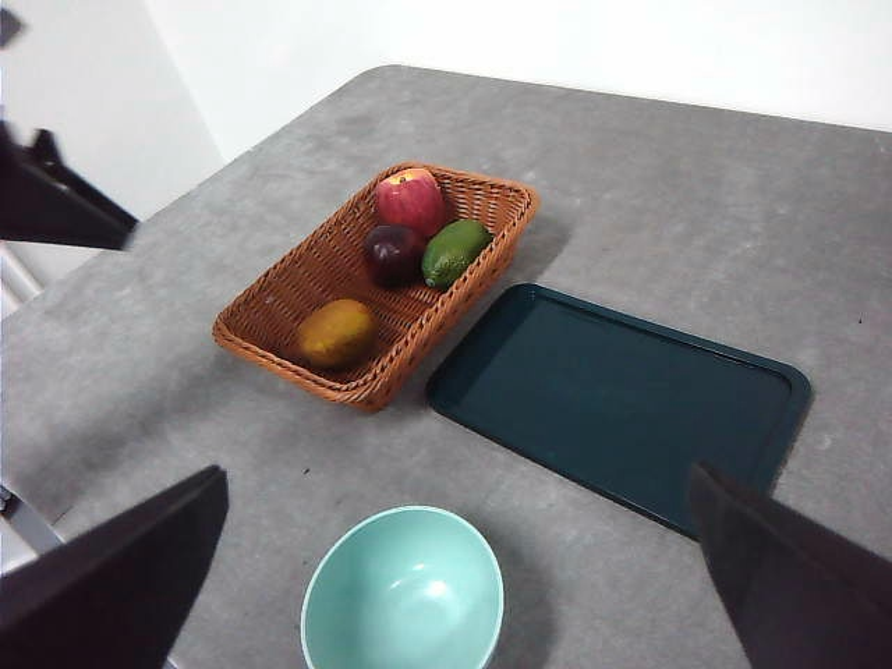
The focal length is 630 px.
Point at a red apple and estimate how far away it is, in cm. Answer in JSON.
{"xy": [407, 195], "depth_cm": 62.1}
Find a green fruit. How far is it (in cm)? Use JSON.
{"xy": [460, 243], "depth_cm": 57.7}
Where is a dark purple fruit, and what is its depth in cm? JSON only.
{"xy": [395, 247], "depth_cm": 58.5}
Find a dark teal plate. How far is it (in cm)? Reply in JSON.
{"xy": [611, 397], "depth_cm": 49.7}
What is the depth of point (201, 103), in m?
1.480
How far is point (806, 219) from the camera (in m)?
0.598
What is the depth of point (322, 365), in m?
0.546
